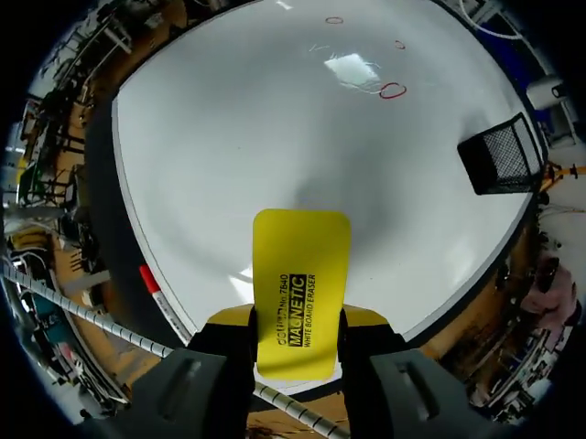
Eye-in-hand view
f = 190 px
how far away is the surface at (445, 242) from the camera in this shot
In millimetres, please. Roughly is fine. 172 mm
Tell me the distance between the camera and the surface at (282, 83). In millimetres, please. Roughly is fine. 169 mm
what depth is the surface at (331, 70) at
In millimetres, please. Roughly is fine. 167 mm
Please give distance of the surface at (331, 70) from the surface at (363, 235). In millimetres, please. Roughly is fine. 187 mm
